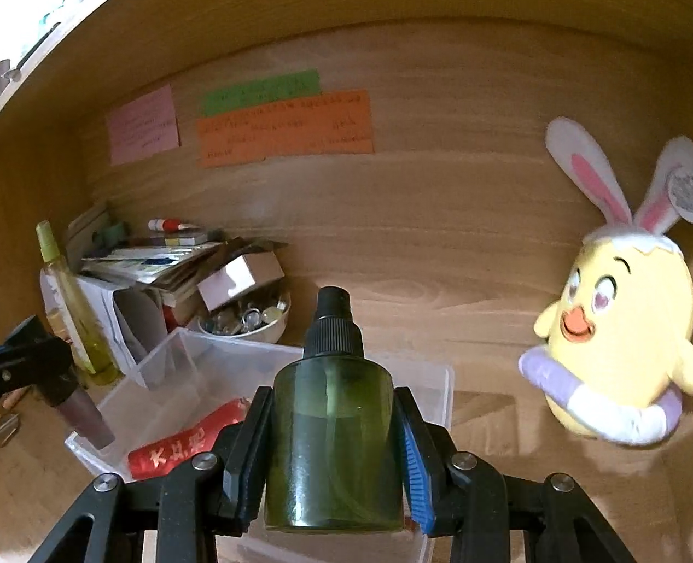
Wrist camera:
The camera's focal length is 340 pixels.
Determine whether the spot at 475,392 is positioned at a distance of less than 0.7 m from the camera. Yep.
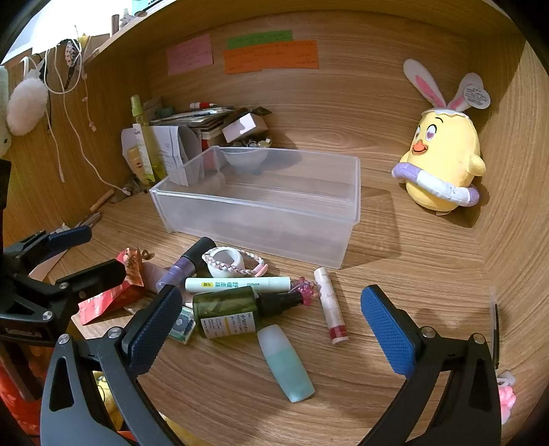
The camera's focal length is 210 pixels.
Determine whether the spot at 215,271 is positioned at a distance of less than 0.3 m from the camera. Yep.
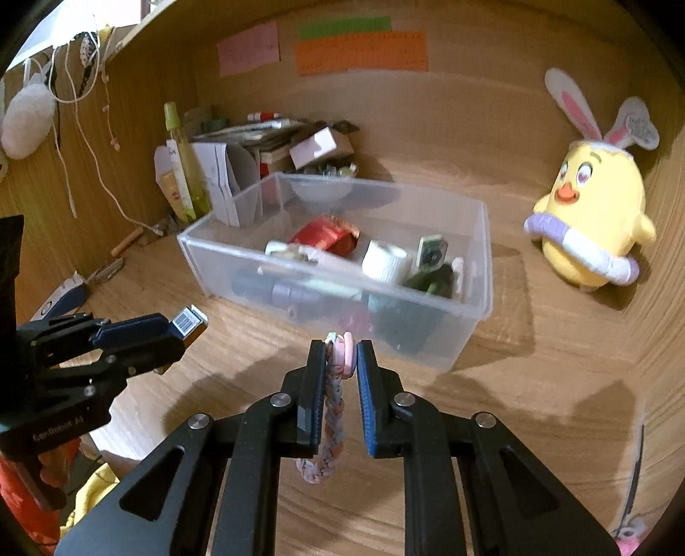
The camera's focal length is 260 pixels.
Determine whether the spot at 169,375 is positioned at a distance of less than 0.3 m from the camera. Yep.
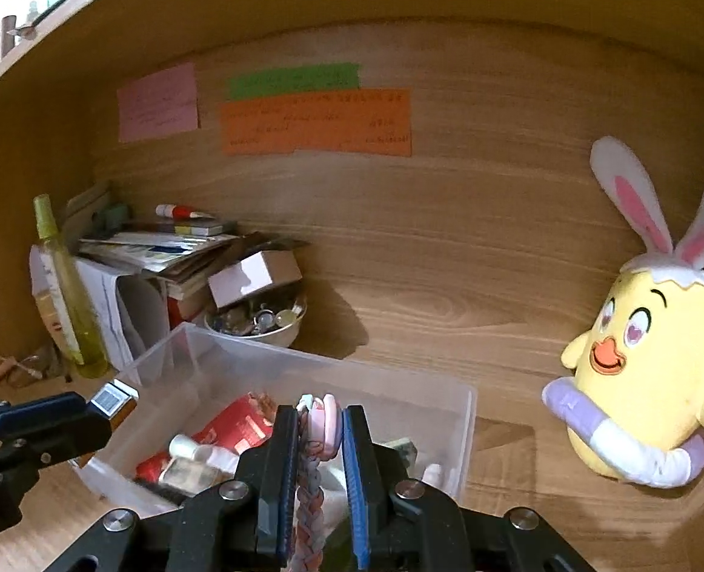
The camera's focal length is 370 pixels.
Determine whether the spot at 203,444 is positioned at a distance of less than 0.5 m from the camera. Yep.
